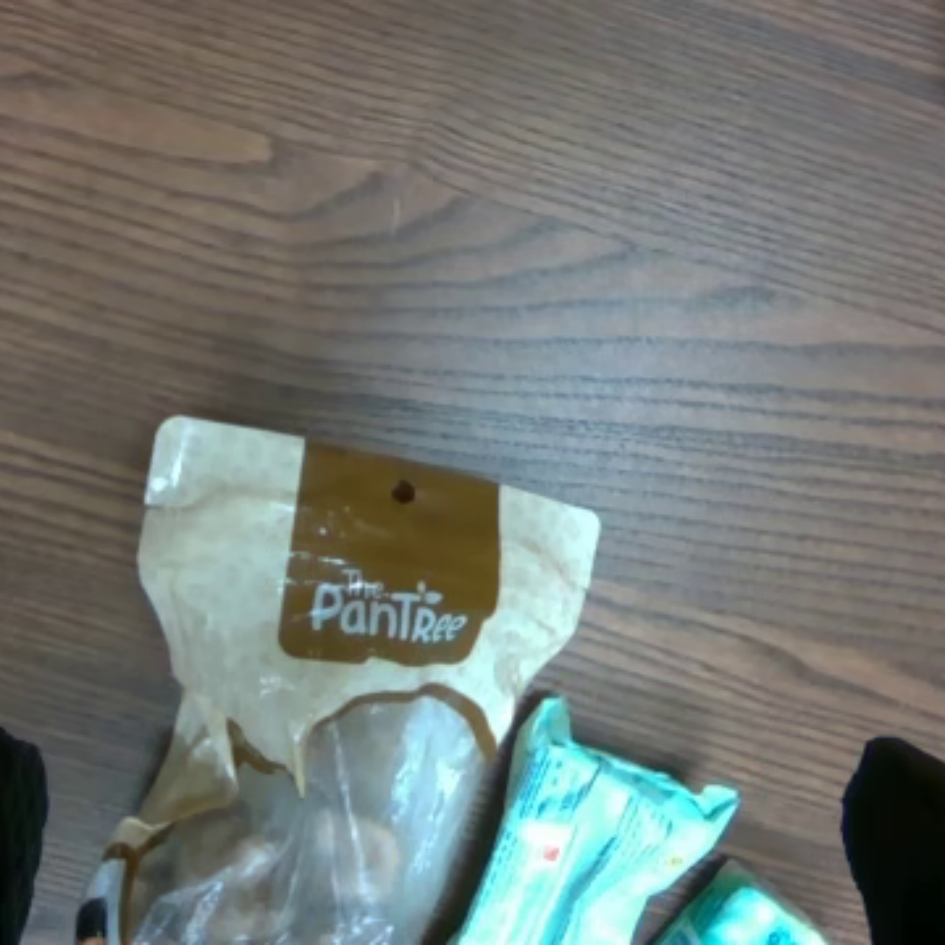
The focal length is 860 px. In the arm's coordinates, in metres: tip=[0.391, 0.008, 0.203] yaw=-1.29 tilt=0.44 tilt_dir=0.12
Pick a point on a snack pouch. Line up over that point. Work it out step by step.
Snack pouch: pixel (366, 578)
Going straight down, the gripper lands at: (393, 578)
Offset right in the picture ≈ -0.008 m
Offset up in the picture ≈ 0.000 m
Picture right, in the arm's axes = (cos(yaw), sin(yaw)) = (cos(-1.29), sin(-1.29)) = (0.277, -0.961)
Picture up, in the arm's axes = (-sin(yaw), cos(yaw)) = (0.961, 0.277)
Move = offset right · picture right + offset up · picture up = -0.008 · (0.277, -0.961) + 0.000 · (0.961, 0.277) = (-0.002, 0.008) m
Target = tip + move = (0.391, 0.008) + (-0.002, 0.008) = (0.389, 0.016) m
Length of the move = √((-0.002)² + 0.008²) = 0.008 m
Lined up before the move (within 0.02 m)? 0.008 < 0.02, so yes
